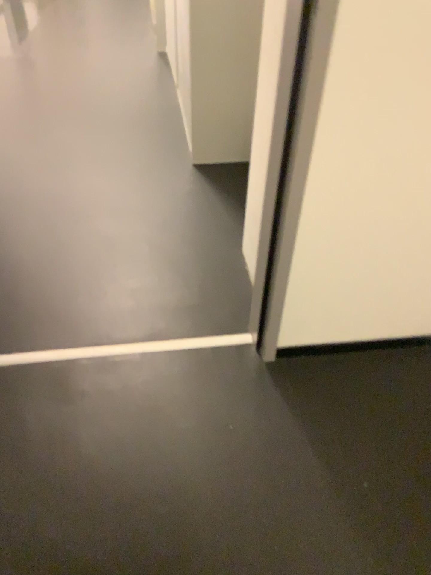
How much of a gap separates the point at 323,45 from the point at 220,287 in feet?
3.21

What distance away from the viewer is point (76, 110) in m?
2.98

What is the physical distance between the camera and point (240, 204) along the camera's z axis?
2.17m

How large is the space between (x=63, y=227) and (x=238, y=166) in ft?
3.19

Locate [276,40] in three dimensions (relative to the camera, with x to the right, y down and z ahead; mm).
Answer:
(157, -614, 1198)

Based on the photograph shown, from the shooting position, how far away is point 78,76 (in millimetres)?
3477

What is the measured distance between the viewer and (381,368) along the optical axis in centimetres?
144

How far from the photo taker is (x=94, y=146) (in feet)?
8.46

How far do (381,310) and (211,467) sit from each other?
665mm

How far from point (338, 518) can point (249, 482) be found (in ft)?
0.73

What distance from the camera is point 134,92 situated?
3.26 m

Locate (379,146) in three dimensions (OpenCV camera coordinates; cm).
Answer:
(36, -30, 103)

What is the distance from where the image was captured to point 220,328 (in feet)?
5.11

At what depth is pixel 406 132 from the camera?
1.02m

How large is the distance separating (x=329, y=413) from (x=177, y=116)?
7.27 ft

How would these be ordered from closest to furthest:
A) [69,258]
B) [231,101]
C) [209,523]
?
[209,523] → [69,258] → [231,101]

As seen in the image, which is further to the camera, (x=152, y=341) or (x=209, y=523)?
(x=152, y=341)

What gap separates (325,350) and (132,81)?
2.75 m

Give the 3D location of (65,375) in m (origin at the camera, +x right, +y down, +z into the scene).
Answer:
(-0.44, 0.28, 1.39)

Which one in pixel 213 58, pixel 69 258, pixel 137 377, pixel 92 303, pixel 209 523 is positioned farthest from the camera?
pixel 213 58

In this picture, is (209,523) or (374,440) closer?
(209,523)

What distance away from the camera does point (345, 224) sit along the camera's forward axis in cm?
116

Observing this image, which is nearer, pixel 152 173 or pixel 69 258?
pixel 69 258
